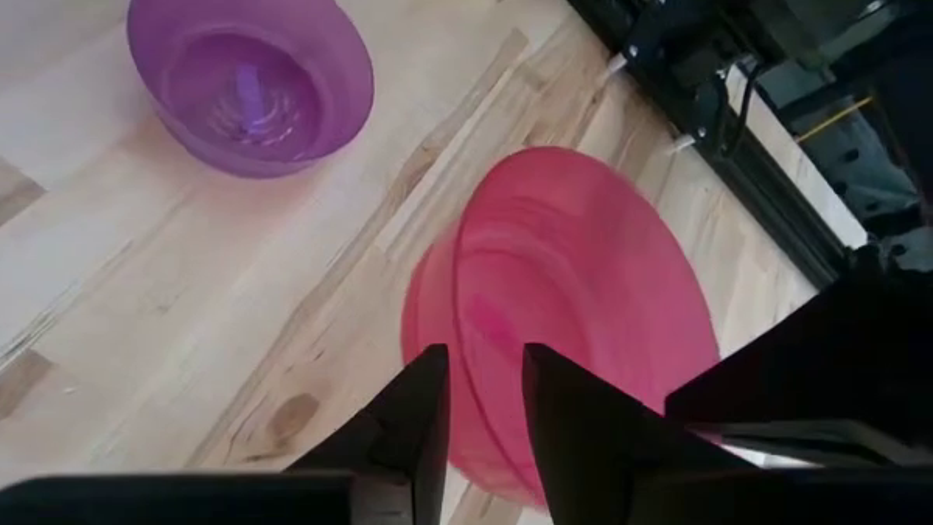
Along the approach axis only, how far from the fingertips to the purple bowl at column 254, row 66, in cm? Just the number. 22.8
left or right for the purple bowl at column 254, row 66 left
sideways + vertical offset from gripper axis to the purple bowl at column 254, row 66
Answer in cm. 12.4 left, 6.8 up
